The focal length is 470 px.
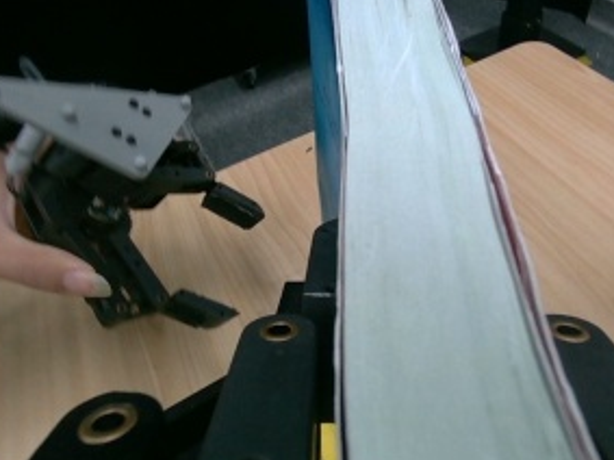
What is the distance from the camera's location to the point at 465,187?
8.1cm

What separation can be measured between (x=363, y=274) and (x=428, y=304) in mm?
11

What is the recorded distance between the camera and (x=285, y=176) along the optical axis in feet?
1.427

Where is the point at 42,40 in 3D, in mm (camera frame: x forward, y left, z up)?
(1153, 609, 442)

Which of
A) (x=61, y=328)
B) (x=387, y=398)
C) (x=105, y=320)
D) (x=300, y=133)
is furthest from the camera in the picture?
(x=300, y=133)

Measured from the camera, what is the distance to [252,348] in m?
0.071

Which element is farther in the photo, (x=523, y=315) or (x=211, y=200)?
(x=211, y=200)

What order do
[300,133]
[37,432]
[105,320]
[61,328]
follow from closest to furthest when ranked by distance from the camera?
[105,320] < [37,432] < [61,328] < [300,133]

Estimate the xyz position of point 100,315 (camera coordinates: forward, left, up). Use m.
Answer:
(0.261, 0.107, -0.045)

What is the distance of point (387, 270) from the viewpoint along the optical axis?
0.073 metres

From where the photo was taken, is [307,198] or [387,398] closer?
[387,398]

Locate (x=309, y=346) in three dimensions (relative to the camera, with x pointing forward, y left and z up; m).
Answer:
(0.071, -0.001, -0.017)

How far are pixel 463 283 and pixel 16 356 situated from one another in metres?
0.388

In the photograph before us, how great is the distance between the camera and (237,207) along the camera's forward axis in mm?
331

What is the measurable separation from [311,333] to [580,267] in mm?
312

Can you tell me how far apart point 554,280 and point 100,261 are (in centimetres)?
28.9

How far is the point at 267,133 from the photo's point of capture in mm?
1407

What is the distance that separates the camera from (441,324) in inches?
2.56

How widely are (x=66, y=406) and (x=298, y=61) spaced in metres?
1.458

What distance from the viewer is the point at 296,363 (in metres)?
0.067

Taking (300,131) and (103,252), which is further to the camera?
(300,131)

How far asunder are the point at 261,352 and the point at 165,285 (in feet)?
1.082

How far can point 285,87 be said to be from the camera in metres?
1.543
